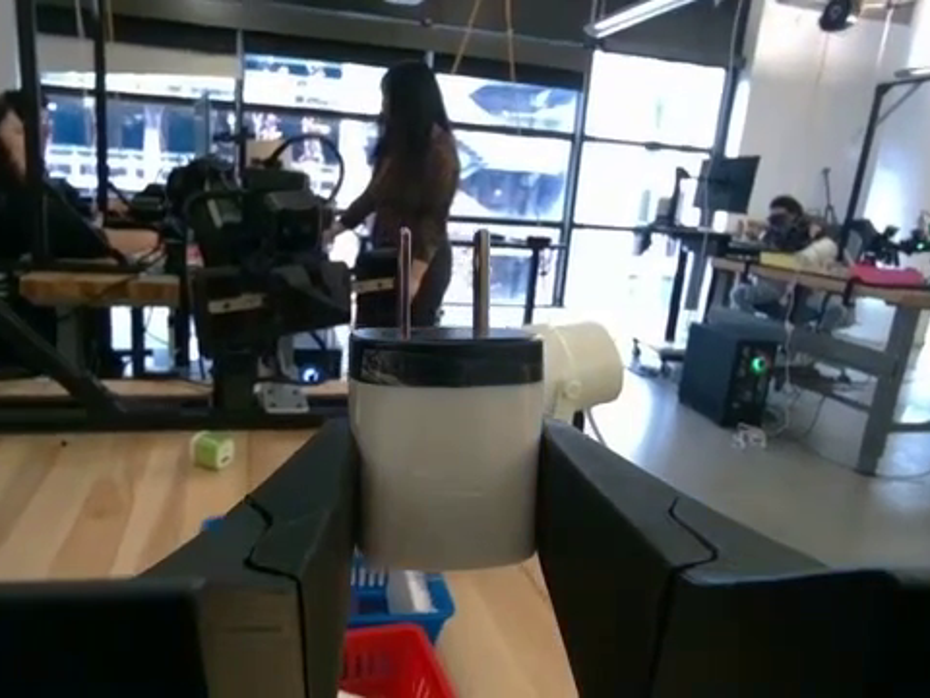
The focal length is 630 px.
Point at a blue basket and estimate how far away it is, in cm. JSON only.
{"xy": [369, 619], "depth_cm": 34.6}
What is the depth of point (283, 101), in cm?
395.7
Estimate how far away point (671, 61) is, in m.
4.39
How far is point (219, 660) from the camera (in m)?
0.04
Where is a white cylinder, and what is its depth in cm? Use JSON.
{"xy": [446, 386], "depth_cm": 9.0}
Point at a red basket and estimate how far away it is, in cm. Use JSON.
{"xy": [390, 669], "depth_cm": 33.9}
